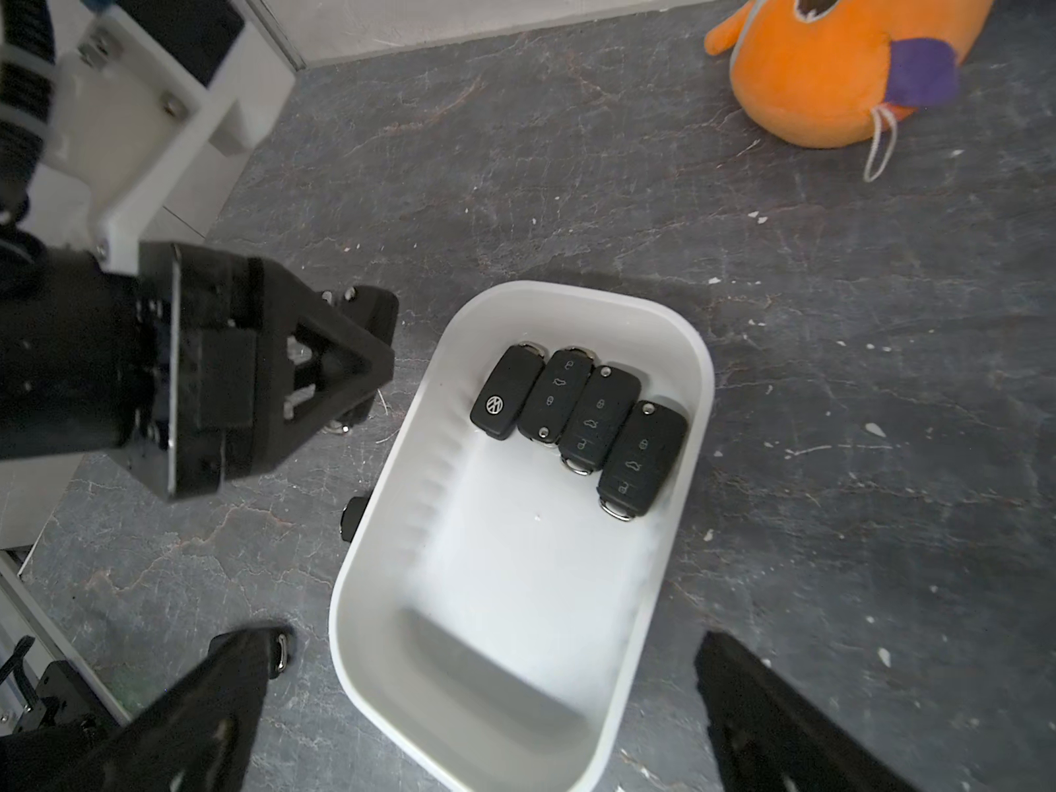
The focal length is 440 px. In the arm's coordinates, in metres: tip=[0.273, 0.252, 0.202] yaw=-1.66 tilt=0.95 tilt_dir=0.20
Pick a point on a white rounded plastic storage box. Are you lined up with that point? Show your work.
White rounded plastic storage box: at (495, 595)
Spot straight below the gripper: (611, 630)
Offset right in the picture: about -0.071 m
Offset up in the picture: about 0.018 m
Picture right, in the arm's axes = (cos(yaw), sin(yaw)) = (cos(-1.66), sin(-1.66)) = (-0.089, -0.996)
Picture up, in the arm's axes = (-sin(yaw), cos(yaw)) = (0.996, -0.089)
Move = offset right * picture right + offset up * picture up = -0.071 * (-0.089, -0.996) + 0.018 * (0.996, -0.089) = (0.024, 0.069) m
Goal = tip + move = (0.273, 0.252) + (0.024, 0.069) = (0.297, 0.321) m
Distance to move = sqrt(0.024^2 + 0.069^2) = 0.073 m
Lined up (within 0.02 m)? 0.073 >= 0.02, so no
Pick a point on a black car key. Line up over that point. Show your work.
Black car key: at (641, 457)
Spot straight below the gripper: (611, 630)
Offset right in the picture: about 0.029 m
Offset up in the picture: about 0.086 m
Picture right, in the arm's axes = (cos(yaw), sin(yaw)) = (cos(-1.66), sin(-1.66)) = (-0.089, -0.996)
Picture up, in the arm's axes = (-sin(yaw), cos(yaw)) = (0.996, -0.089)
Move = offset right * picture right + offset up * picture up = 0.029 * (-0.089, -0.996) + 0.086 * (0.996, -0.089) = (0.083, -0.037) m
Goal = tip + move = (0.273, 0.252) + (0.083, -0.037) = (0.356, 0.215) m
Distance to move = sqrt(0.083^2 + (-0.037)^2) = 0.091 m
Lined up before the move (within 0.02 m)? 0.091 >= 0.02, so no
